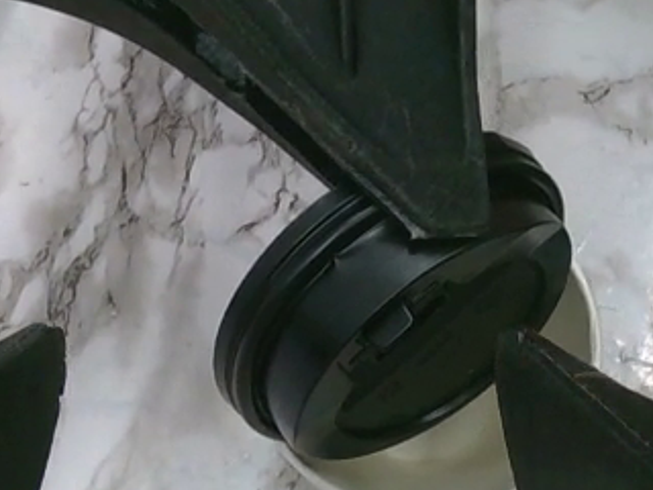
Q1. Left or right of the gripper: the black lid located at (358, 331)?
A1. right

